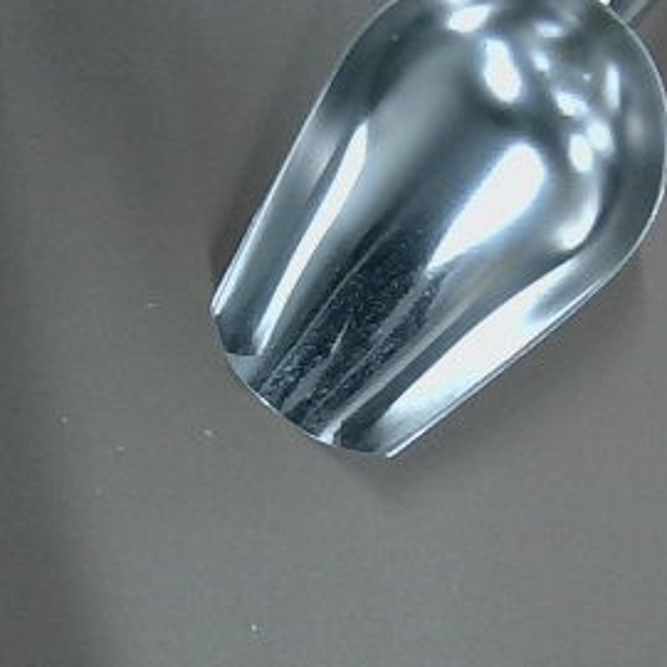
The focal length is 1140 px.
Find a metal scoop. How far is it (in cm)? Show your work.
Location: (470, 181)
Opposite edges: (360, 39), (653, 212)
Size in the image = sqrt((653 - 360)^2 + (212 - 39)^2) = 340 px
Real size ≈ 9.5 cm
Depth = focal length * real size / size in the image = 1140 * 9.5 / 340 = 31.9 cm
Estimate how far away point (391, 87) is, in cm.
32.0
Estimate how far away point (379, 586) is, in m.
0.360
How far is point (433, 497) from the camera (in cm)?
35.9
